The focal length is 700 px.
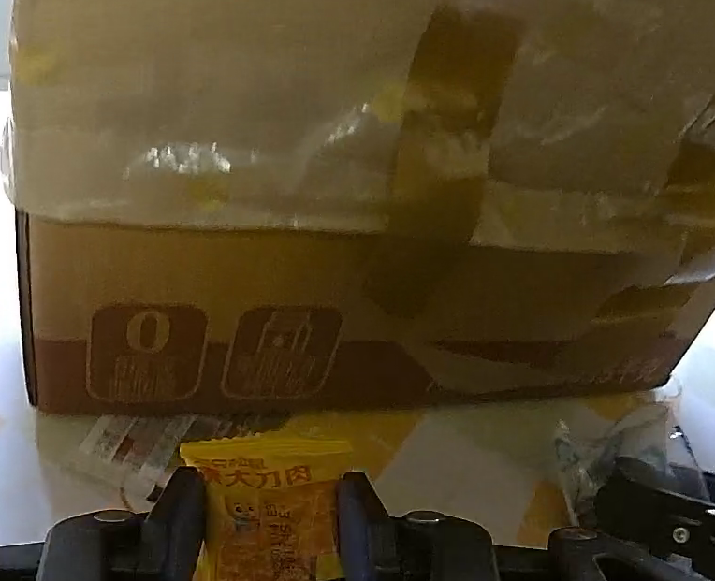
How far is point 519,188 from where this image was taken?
20.3 centimetres

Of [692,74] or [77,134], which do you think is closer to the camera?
[77,134]

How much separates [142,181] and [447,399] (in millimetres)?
153

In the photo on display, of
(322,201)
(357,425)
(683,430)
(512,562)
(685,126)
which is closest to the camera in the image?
(512,562)

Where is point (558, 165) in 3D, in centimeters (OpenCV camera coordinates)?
(6.1, -3.8, 20.4)

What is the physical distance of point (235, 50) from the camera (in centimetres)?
15.5

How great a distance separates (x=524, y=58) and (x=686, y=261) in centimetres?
12.7

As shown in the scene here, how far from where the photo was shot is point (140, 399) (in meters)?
0.222

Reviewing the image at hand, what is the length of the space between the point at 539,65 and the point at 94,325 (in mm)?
147

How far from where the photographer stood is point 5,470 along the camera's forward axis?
19.9cm

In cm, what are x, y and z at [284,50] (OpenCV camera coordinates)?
(-1.6, -5.7, 15.8)

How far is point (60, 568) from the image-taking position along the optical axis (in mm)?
81

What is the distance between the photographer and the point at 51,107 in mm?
150

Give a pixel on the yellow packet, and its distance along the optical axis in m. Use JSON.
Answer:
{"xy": [279, 567], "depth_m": 0.135}

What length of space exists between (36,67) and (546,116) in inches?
5.35

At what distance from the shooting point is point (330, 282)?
0.208 meters

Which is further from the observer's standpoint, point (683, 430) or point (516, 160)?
point (683, 430)

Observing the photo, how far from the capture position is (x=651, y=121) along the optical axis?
0.206 m
